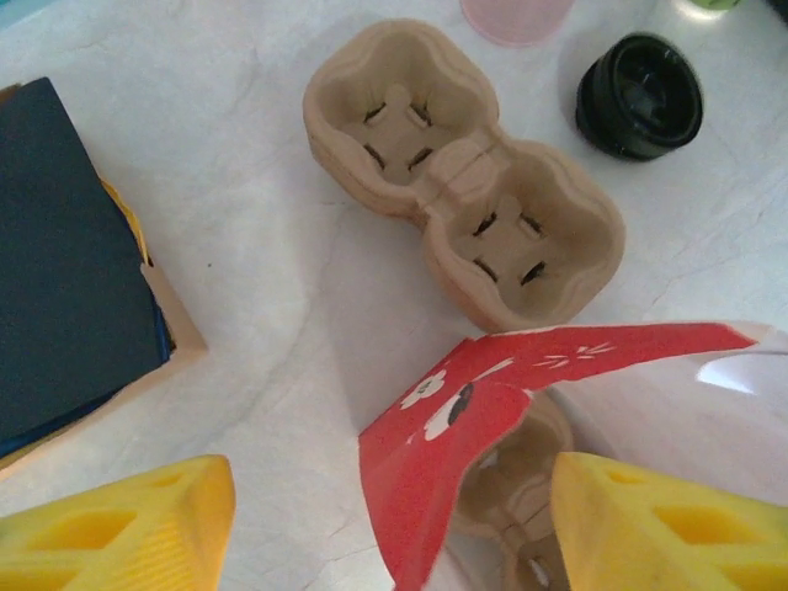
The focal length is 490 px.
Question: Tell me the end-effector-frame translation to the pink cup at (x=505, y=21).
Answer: right: 9.4 centimeters, then up: 10.2 centimeters, then forward: 37.0 centimeters

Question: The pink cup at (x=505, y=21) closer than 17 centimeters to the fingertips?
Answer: no

